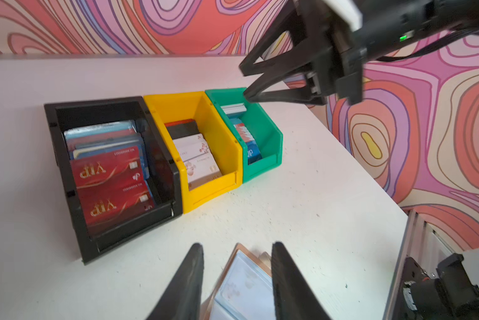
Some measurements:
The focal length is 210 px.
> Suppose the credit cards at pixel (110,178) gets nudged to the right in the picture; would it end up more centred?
yes
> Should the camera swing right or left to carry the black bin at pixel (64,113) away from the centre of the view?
right
